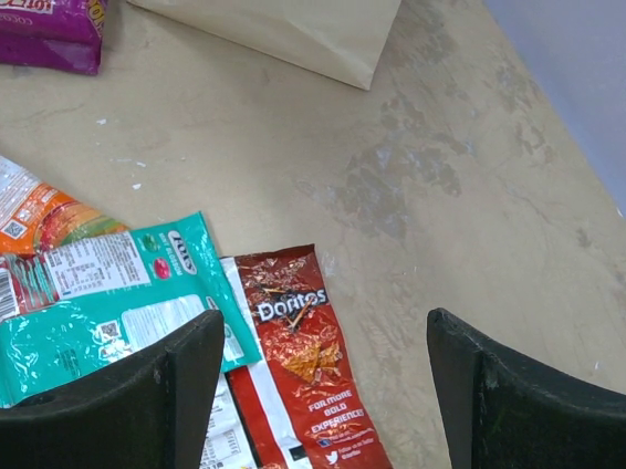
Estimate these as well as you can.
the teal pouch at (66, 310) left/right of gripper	Left
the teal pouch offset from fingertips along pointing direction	8 cm
